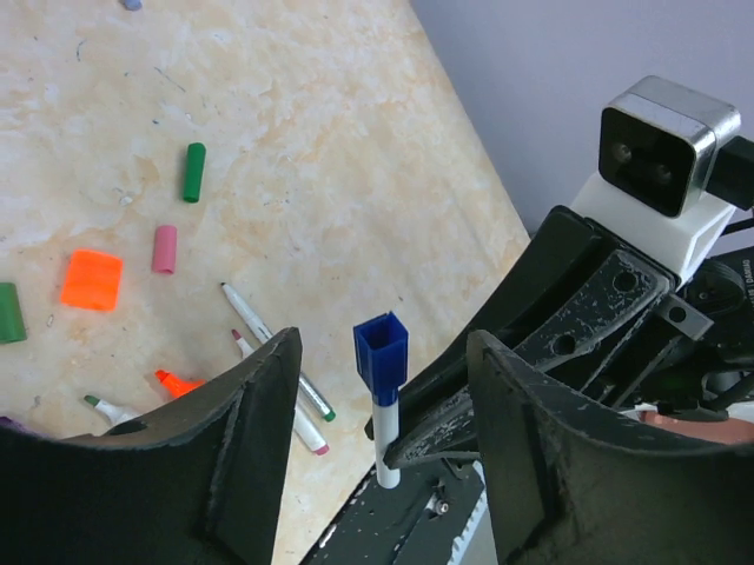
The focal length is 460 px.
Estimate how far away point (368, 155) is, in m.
0.457
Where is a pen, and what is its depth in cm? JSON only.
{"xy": [260, 330], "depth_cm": 32.7}
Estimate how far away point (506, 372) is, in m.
0.104
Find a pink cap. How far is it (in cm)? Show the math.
Position in the image: (166, 236)
Opposite edges: (163, 273), (166, 225)
Span in the image = sqrt((166 - 163)**2 + (273 - 225)**2) = 48 px
True span ~ 3.2 cm
Depth = focal length * true span / span in the image = 460 * 3.2 / 48 = 30.7 cm
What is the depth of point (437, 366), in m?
0.184
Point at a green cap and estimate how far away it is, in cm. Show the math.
Position in the image: (12, 320)
Opposite edges: (13, 284), (13, 341)
Span in the image = 341 - 284 = 57 px
True span ~ 3.0 cm
Depth = focal length * true span / span in the image = 460 * 3.0 / 57 = 24.2 cm
